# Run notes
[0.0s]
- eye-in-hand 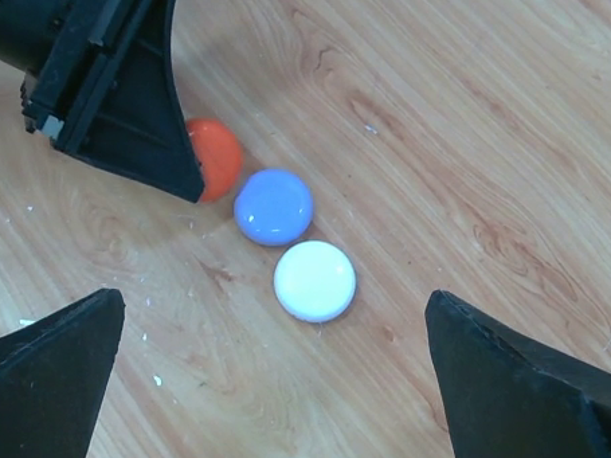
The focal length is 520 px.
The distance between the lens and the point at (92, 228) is thirteen inches.
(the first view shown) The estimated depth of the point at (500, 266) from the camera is fourteen inches.
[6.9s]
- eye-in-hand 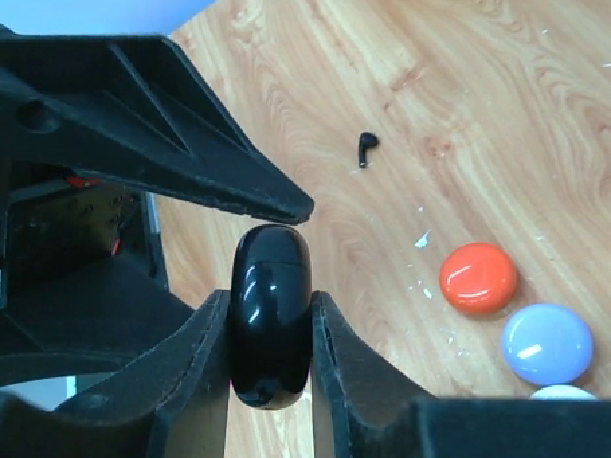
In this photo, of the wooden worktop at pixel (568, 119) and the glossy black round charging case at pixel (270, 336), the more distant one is the wooden worktop.
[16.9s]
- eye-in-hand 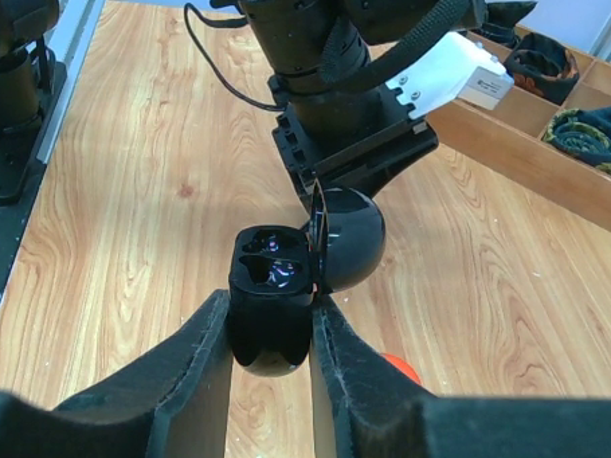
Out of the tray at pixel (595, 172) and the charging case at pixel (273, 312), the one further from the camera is the tray.
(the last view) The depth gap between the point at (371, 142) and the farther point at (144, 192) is four inches.
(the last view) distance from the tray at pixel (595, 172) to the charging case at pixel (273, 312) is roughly eighteen inches
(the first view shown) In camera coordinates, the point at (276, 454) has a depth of twelve inches.
